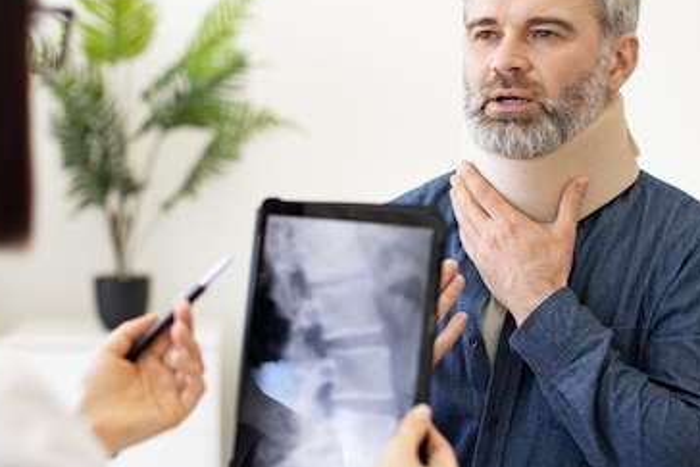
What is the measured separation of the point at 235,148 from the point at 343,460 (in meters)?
2.13

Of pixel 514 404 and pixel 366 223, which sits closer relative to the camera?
pixel 366 223

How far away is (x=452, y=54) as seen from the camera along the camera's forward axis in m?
3.47

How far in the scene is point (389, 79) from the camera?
3.47m

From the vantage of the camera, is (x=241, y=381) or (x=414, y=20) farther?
(x=414, y=20)

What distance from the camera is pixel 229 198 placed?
3484 mm

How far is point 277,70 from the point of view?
346cm

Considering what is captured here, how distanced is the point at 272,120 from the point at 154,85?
1.05ft

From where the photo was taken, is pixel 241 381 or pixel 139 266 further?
pixel 139 266

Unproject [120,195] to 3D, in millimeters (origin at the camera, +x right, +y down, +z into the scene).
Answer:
(-607, -101, 3236)

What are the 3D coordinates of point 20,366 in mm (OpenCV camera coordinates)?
(-208, 84, 767)

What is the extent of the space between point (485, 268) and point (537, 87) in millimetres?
284

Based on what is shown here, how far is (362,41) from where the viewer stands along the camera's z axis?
3460mm

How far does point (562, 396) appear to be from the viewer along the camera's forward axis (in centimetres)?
145

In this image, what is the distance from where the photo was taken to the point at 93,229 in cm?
349

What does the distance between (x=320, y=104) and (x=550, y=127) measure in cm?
188

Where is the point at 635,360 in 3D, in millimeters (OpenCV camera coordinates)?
(365, 162, 1551)

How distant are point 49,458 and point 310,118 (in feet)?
9.09

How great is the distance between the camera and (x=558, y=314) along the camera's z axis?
1.45 metres

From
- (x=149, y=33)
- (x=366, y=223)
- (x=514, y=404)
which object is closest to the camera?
(x=366, y=223)

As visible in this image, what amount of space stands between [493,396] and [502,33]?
0.49 m

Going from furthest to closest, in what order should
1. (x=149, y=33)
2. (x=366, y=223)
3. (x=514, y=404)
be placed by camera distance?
(x=149, y=33), (x=514, y=404), (x=366, y=223)

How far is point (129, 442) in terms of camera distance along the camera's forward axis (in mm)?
1225
